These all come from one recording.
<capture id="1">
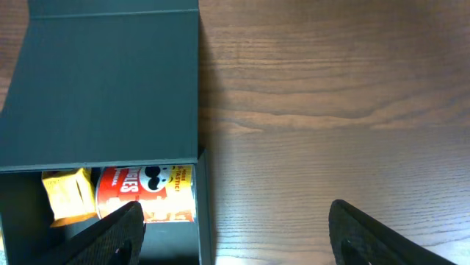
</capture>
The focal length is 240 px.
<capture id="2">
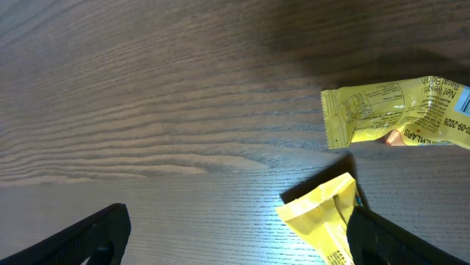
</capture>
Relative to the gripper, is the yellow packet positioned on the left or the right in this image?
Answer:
Right.
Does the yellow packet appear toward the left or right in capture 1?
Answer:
Left.
